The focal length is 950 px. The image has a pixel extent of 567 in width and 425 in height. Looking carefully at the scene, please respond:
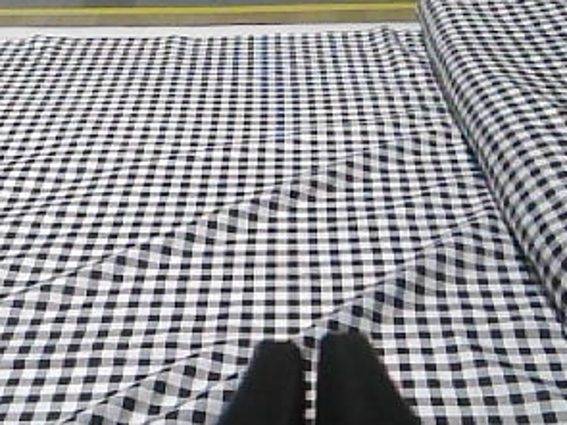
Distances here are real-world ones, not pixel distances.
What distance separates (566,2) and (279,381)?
4.318ft

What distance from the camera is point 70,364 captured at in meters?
0.81

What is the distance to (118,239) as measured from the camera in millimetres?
975

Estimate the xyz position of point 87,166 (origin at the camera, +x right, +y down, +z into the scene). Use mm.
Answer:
(-230, -54, 1119)

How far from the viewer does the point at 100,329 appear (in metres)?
0.85

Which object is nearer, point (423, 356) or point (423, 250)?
point (423, 356)

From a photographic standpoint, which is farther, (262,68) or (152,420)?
(262,68)

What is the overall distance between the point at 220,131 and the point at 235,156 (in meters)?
0.07

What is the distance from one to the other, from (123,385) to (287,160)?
15.94 inches

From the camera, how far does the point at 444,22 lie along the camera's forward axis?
131.4 centimetres

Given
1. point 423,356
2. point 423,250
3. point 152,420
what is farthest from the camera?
point 423,250

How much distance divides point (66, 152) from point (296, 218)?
32.3 cm

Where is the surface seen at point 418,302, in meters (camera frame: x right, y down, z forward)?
(0.124, 0.083, 0.874)

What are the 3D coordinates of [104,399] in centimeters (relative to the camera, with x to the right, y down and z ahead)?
(-14.2, 14.8, 77.0)

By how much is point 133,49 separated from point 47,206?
0.48 m

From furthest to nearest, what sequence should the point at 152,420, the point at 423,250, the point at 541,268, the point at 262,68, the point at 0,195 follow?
the point at 262,68 → the point at 0,195 → the point at 423,250 → the point at 541,268 → the point at 152,420

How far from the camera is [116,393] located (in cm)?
77.0

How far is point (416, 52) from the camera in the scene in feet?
4.56

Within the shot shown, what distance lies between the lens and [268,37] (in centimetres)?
147.4

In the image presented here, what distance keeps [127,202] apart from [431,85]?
473mm

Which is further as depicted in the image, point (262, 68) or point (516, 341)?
point (262, 68)

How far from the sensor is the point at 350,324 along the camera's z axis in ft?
2.76

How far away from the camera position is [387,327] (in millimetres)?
845
